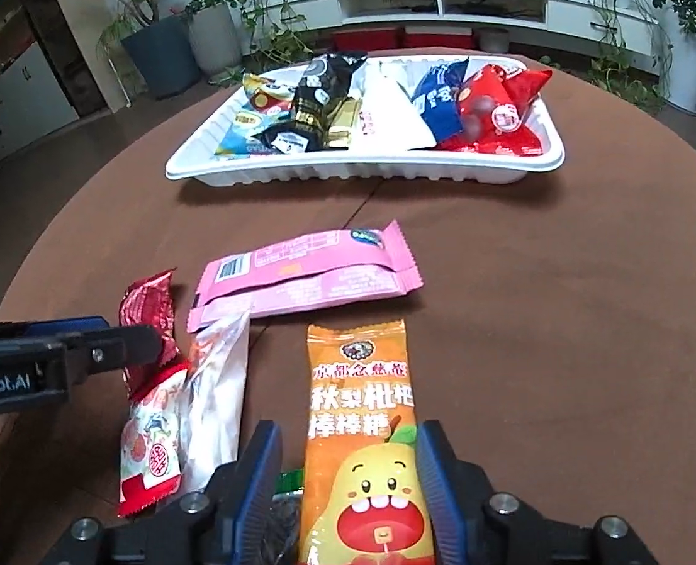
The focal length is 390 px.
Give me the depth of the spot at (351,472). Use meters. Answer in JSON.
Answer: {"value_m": 0.106}
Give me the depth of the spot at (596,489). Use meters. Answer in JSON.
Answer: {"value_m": 0.108}
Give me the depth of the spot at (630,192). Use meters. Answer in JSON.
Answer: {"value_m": 0.210}
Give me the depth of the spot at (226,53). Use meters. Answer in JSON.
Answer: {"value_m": 1.887}
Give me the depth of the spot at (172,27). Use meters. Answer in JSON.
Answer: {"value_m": 1.718}
